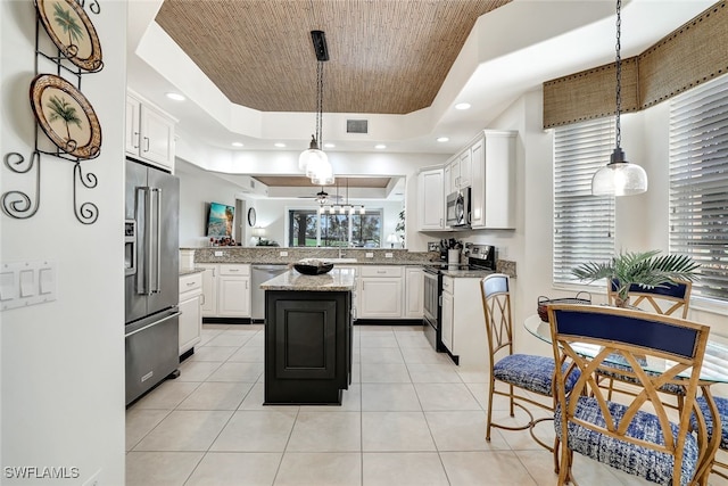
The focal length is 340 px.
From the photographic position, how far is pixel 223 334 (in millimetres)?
4383

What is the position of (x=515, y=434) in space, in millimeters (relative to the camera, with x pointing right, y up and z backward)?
(979, -1232, -2182)

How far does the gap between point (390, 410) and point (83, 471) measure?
182 centimetres

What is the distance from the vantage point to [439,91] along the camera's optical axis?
3.83 metres

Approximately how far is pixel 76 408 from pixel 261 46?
296 cm

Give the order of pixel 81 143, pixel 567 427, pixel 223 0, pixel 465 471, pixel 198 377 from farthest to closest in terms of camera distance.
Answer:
pixel 198 377
pixel 223 0
pixel 465 471
pixel 567 427
pixel 81 143

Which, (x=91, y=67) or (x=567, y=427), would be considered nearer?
(x=91, y=67)

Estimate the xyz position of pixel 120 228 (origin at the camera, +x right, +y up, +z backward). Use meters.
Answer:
(-0.93, 0.06, -1.29)

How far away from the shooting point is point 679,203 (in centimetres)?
237

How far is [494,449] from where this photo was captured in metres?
2.03

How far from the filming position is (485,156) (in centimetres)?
330

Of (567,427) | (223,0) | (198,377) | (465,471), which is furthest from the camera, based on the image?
(198,377)

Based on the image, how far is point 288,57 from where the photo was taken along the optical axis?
318cm

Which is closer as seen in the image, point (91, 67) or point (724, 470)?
point (91, 67)

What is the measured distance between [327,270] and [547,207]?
2070 millimetres

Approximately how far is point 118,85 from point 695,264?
131 inches

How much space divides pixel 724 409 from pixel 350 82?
12.2 feet

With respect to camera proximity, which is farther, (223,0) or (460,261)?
(460,261)

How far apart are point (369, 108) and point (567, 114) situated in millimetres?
2366

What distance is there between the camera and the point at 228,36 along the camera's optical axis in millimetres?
2852

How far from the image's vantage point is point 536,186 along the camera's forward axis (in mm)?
3064

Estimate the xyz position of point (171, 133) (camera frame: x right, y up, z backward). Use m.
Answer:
(-1.71, 0.97, -3.00)

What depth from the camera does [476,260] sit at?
13.7 ft
